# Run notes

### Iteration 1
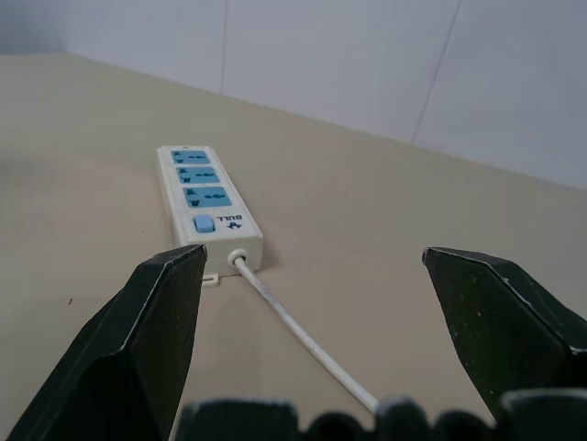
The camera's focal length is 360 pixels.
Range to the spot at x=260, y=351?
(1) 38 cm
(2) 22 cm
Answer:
(2)

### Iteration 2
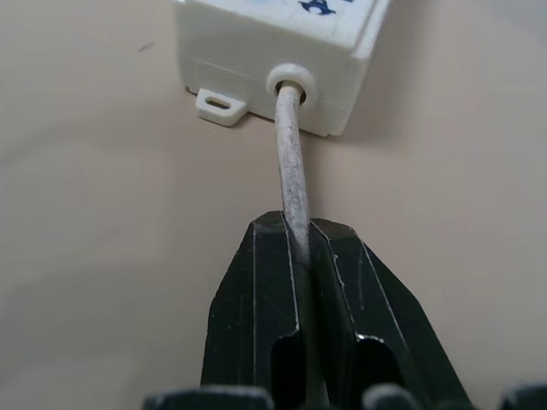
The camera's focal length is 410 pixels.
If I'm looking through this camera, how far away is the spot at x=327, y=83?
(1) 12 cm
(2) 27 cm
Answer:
(1)
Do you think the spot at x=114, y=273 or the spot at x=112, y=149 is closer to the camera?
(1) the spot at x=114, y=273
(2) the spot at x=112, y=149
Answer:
(1)

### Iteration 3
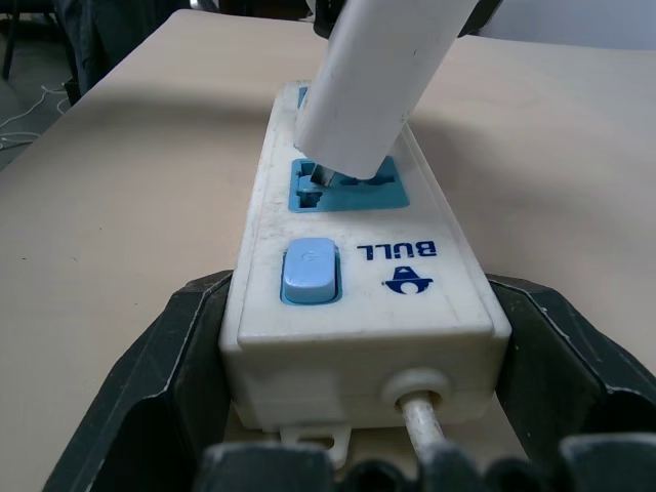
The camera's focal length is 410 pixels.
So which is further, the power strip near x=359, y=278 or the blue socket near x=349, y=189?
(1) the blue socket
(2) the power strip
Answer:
(1)
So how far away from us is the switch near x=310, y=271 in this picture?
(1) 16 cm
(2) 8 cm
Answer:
(2)
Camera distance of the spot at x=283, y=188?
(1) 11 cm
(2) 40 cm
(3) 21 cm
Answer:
(1)

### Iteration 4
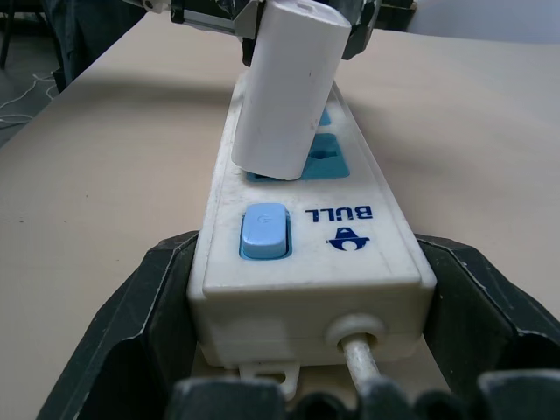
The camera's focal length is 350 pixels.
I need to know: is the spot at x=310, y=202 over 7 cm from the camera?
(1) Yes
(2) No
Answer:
(1)
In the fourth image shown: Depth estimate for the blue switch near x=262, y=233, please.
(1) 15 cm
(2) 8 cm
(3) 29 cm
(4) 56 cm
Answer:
(2)
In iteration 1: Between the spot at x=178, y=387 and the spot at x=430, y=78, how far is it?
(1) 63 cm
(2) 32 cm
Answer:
(1)
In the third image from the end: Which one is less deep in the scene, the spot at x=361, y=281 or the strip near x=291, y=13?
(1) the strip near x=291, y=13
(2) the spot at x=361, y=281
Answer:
(2)
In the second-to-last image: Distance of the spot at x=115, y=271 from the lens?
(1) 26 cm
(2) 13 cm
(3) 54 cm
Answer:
(2)
